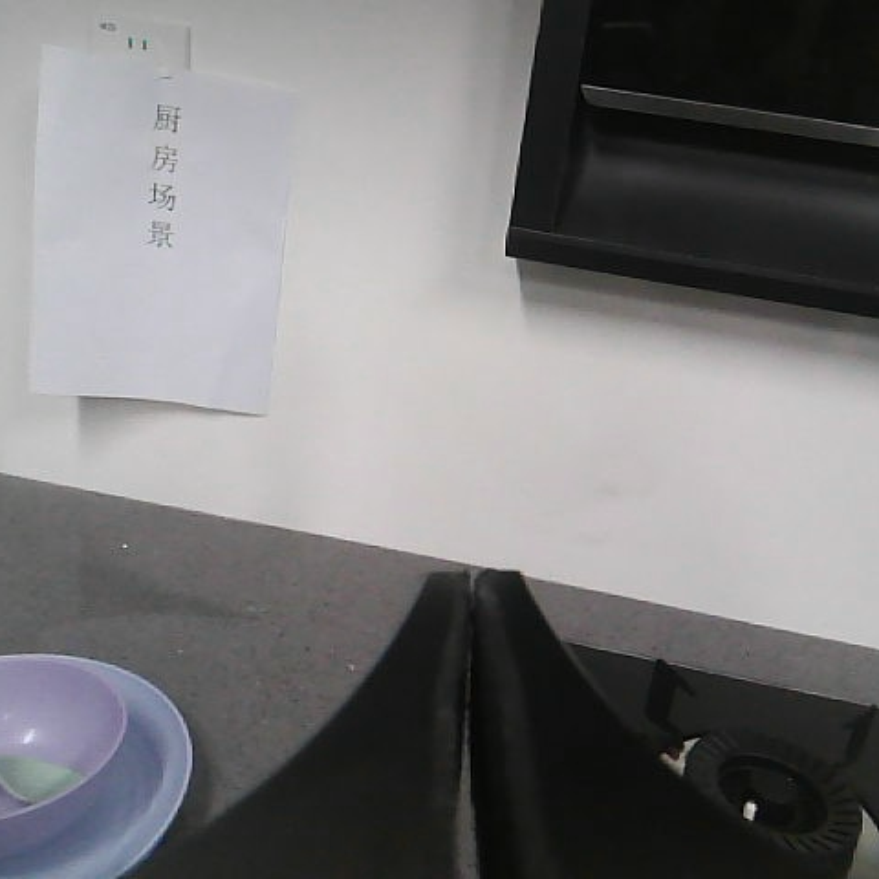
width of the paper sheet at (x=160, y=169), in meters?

0.202 meters

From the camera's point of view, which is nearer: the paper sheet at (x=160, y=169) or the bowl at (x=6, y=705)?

the bowl

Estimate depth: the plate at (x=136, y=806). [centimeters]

50.1 centimeters

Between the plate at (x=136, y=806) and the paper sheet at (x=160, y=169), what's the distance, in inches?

19.8 inches

